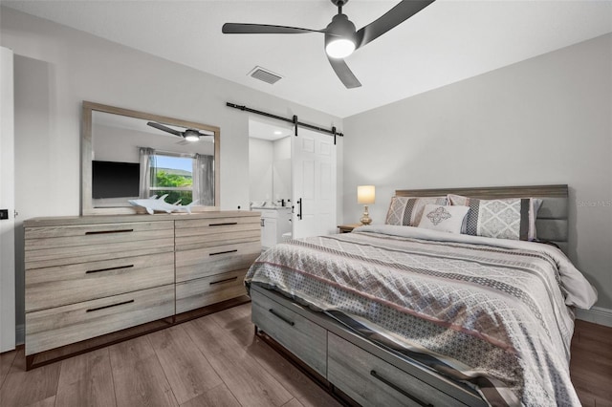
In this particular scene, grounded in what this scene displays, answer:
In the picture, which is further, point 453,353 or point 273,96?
point 273,96

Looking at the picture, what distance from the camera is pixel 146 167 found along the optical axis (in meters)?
2.45

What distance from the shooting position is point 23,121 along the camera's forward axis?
1.93 meters

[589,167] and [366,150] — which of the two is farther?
[366,150]

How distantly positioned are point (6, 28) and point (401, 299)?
327 cm

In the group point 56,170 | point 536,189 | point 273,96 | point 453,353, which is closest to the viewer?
point 453,353

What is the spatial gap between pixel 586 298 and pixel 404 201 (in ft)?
5.31

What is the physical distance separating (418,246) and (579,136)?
194cm

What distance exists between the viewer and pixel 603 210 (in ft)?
7.24

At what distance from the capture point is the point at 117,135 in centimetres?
231

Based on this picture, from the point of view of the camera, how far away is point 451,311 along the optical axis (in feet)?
3.19

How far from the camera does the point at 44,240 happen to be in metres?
1.65

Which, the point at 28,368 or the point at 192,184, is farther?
the point at 192,184

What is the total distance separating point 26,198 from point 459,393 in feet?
9.71

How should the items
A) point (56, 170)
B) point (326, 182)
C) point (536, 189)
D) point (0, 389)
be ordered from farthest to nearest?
1. point (326, 182)
2. point (536, 189)
3. point (56, 170)
4. point (0, 389)

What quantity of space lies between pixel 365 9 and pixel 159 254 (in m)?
2.51

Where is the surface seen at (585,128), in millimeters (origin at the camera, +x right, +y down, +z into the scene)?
(2517, -676, 2281)

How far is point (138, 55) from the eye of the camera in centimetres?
243

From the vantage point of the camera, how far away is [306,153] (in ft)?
12.7

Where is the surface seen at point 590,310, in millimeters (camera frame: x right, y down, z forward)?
(2530, 948, 2254)

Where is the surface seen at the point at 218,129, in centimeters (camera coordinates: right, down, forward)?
(-100, -85, 290)

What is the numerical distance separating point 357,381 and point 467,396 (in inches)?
19.7

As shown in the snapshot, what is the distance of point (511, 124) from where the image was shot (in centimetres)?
268
